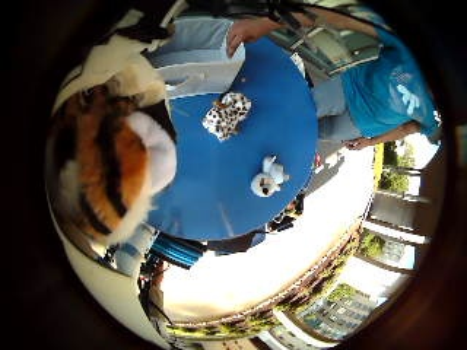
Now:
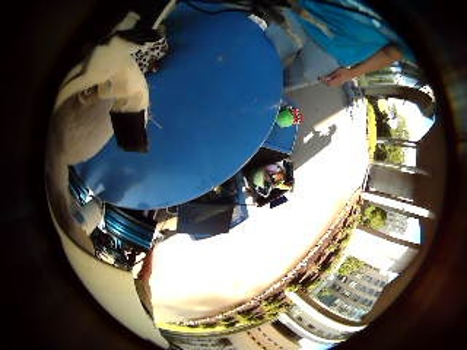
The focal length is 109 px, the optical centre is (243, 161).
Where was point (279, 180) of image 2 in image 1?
[291, 209]
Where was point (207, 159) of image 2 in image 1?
[263, 207]
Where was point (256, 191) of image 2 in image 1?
hidden
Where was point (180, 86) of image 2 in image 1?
[253, 152]
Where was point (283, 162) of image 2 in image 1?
[297, 195]
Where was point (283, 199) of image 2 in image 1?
[290, 224]
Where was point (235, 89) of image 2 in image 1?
[288, 156]
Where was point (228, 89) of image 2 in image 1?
[283, 156]
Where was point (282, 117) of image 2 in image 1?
hidden
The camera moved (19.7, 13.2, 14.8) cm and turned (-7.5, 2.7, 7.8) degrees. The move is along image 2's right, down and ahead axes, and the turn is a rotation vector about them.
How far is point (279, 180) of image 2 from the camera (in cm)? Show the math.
Same point in image 1: (291, 209)
Lens distortion: too large to triangulate
Depth by eye ≈ 113.5 cm
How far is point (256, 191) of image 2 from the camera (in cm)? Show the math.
Same point in image 1: hidden, so can't triangulate
Depth by eye ≈ 101.9 cm
